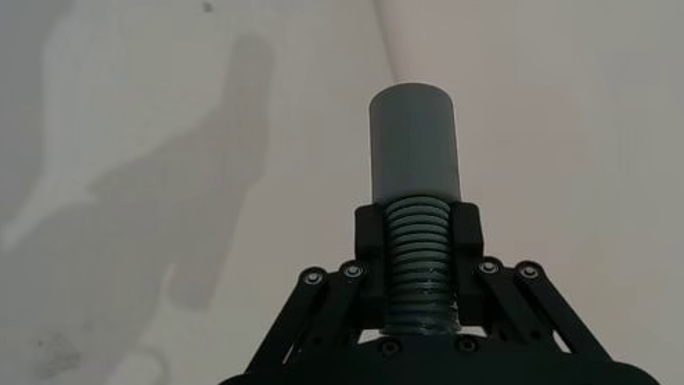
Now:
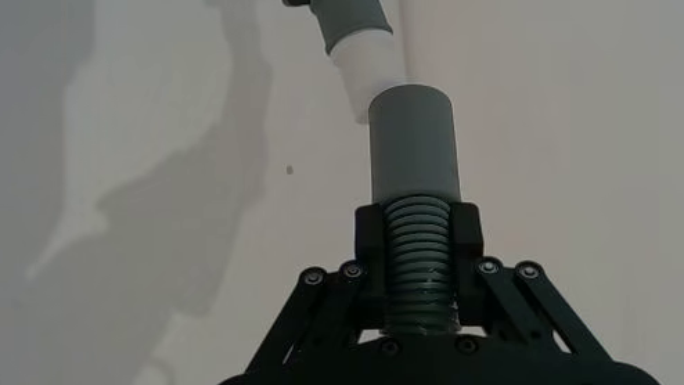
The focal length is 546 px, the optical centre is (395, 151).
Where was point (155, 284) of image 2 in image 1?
[50, 145]
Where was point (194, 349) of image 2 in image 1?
[119, 213]
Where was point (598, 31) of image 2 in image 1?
out of view
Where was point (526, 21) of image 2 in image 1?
out of view
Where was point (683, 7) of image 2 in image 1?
out of view
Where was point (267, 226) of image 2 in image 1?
[185, 70]
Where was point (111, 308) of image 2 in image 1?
out of view
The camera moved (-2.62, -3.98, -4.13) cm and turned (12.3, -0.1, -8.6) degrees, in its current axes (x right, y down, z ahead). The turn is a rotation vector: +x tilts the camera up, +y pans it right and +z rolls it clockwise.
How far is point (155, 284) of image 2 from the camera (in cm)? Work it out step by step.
Match in image 1: (50, 145)
Lens distortion: small
Without the rotation = (50, 145) rotated by (-12.3, 0.1, 8.6) degrees = (44, 211)
Disparity in x = 44 - 155 = -111 px
Pixels from centre = 44 - 395 = -351 px
Depth = (focal length * move right - pixels from centre * move ahead) / disparity = (546 * (-2.62) - (-351) * (-4.13)) / (-111) = (-1430.52 - 1449.63) / (-111) = -2880.15 / (-111) = 25.9 cm
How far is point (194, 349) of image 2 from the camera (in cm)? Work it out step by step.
Match in image 1: (119, 213)
Lens distortion: small
Without the rotation = (119, 213) rotated by (-12.3, 0.1, 8.6) degrees = (94, 291)
Disparity in x = 94 - 194 = -100 px
Pixels from centre = 94 - 395 = -301 px
Depth = (focal length * move right - pixels from centre * move ahead) / disparity = (546 * (-2.62) - (-301) * (-4.13)) / (-100) = (-1430.52 - 1243.13) / (-100) = -2673.65 / (-100) = 26.7 cm
